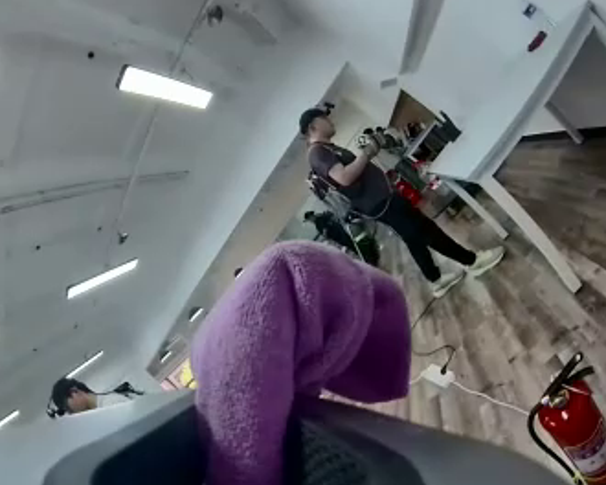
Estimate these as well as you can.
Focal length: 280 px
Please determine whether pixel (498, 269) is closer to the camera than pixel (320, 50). yep
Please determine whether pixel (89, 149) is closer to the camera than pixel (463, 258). nope
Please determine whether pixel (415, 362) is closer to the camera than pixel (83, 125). yep
